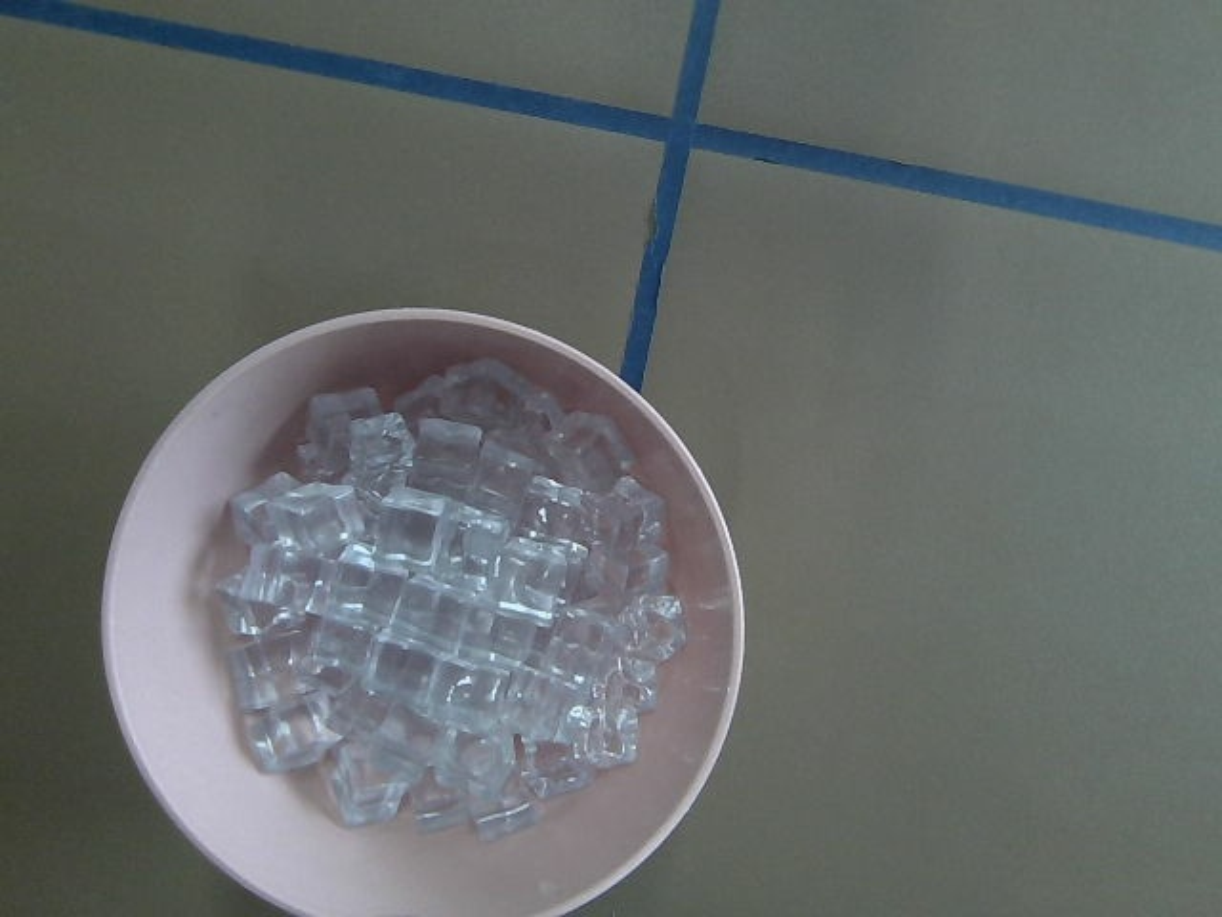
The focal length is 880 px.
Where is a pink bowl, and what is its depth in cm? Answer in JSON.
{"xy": [264, 830], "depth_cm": 30.5}
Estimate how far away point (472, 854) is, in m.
0.325
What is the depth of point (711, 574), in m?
0.299
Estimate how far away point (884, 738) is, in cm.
37.4
